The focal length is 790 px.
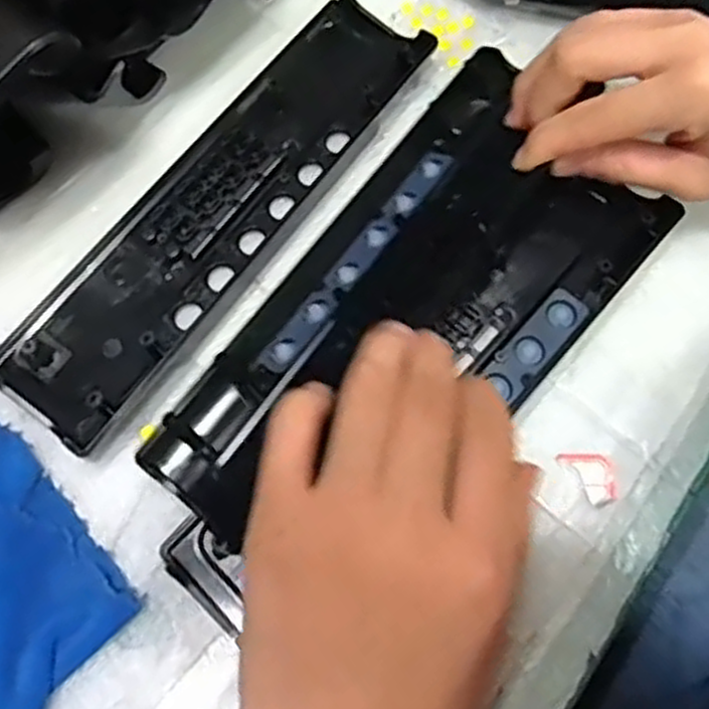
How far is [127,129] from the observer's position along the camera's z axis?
38.8cm

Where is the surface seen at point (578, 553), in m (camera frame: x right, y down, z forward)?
(0.086, 0.072, 0.318)

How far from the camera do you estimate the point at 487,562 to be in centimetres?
22.7

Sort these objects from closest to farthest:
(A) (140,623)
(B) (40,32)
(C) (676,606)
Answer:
1. (B) (40,32)
2. (A) (140,623)
3. (C) (676,606)

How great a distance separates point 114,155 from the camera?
383 mm

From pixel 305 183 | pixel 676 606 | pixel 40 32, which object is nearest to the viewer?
pixel 40 32

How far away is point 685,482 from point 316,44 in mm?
266

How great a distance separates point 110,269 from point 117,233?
1.9cm

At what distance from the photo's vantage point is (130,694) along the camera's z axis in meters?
0.309

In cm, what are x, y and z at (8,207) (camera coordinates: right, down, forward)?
(-16.6, -7.3, 37.8)

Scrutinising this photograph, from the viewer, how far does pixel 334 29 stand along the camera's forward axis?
1.280ft

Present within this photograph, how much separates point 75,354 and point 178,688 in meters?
0.135

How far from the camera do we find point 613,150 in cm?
31.6

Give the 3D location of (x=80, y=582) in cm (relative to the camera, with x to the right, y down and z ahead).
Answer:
(-10.1, 8.1, 31.6)

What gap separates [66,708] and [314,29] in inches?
12.35

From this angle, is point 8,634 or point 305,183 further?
point 305,183

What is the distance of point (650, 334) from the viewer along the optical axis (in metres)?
0.342

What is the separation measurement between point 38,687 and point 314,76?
0.925 feet

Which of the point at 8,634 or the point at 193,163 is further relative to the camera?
the point at 193,163

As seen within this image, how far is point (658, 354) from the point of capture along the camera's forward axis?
34.0 cm

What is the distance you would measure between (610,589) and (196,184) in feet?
0.798

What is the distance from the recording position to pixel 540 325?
33.8cm

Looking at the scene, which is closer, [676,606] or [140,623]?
[140,623]
